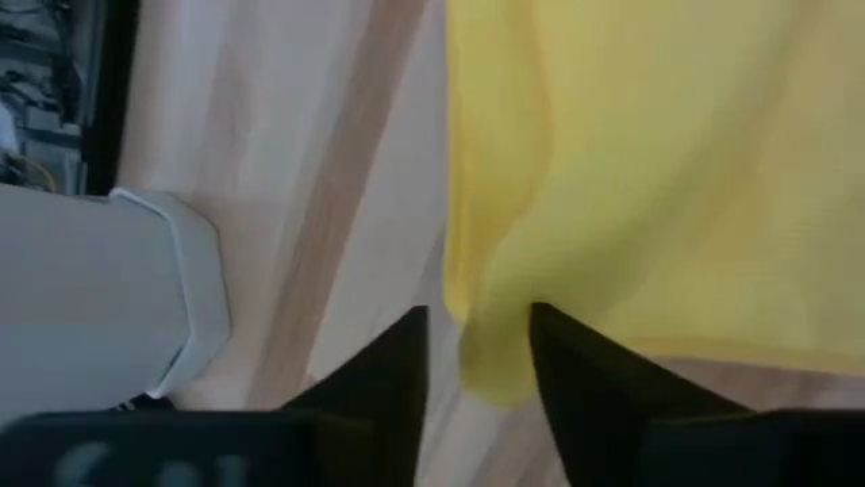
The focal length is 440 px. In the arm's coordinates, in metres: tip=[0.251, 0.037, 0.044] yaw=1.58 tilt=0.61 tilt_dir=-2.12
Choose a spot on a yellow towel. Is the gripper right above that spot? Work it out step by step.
Yellow towel: pixel (658, 115)
Where the gripper would land: (503, 313)
Offset right in the image ≈ 0.038 m
Offset up in the image ≈ 0.058 m
Image right, in the arm's axes = (cos(yaw), sin(yaw)) = (cos(1.58), sin(1.58)) = (-0.009, 1.000)
Image up, in the arm's axes = (-sin(yaw), cos(yaw)) = (-1.000, -0.009)
Move = offset right * image right + offset up * image up = 0.038 * (-0.009, 1.000) + 0.058 * (-1.000, -0.009) = (-0.058, 0.037) m
Target = tip + move = (0.251, 0.037) + (-0.058, 0.037) = (0.193, 0.074) m
Distance to move = sqrt((-0.058)^2 + 0.037^2) = 0.069 m
Lined up (within 0.02 m)? 0.069 >= 0.02, so no
